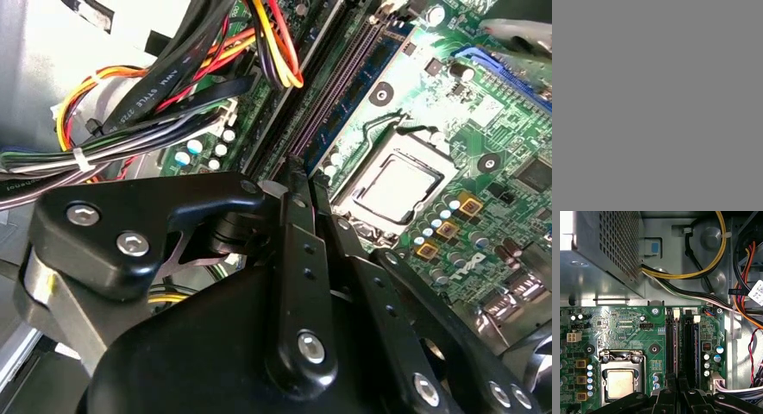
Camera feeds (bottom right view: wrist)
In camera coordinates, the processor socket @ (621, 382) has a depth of 185 millimeters.
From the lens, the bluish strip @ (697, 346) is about 172 millimeters away.
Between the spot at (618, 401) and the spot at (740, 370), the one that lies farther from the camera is the spot at (740, 370).
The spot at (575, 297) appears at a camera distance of 181 millimeters.
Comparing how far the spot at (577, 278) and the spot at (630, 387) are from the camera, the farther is the spot at (630, 387).
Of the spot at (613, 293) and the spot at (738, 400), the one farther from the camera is the spot at (613, 293).
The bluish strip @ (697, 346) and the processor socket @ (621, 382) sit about 93 millimeters from each other.
